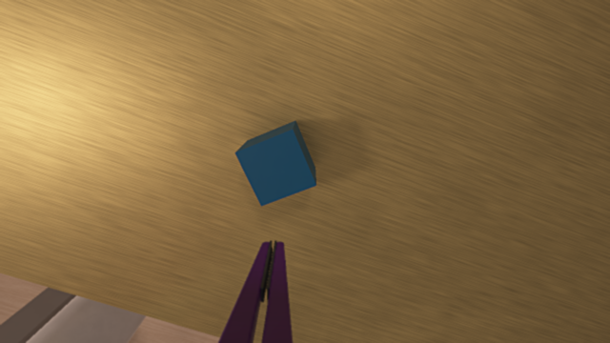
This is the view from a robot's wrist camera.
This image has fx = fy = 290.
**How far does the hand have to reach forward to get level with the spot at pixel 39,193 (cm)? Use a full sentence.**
Depth-wise, along the approach, the spot at pixel 39,193 lies in front of the fingers by 15.7 cm.

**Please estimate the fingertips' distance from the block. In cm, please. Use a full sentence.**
From the end effector fingertips to the block it is 10.8 cm.

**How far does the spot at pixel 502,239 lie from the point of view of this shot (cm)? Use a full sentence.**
Relative to the camera, the spot at pixel 502,239 sits at a depth of 26.8 cm.

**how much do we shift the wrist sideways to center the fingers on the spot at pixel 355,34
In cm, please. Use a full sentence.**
The lateral offset of the spot at pixel 355,34 from the gripper fingertips is 5.0 cm to the right.

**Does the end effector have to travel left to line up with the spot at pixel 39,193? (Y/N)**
Y.

